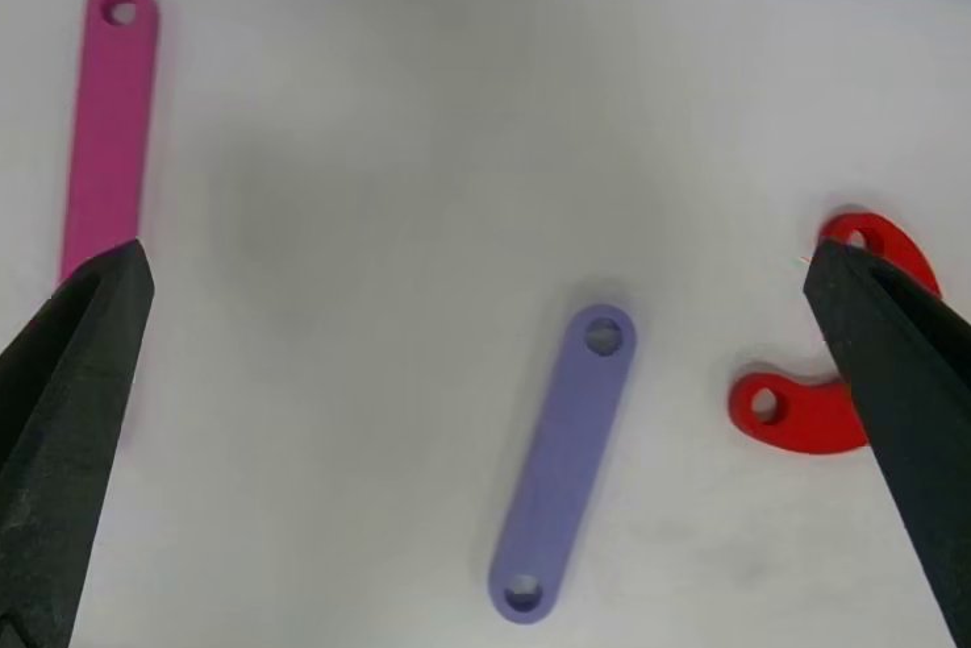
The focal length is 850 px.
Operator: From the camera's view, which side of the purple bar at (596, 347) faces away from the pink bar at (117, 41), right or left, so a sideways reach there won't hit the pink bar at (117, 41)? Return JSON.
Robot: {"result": "right"}
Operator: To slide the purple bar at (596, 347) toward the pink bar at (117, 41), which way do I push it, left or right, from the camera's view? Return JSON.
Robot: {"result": "left"}
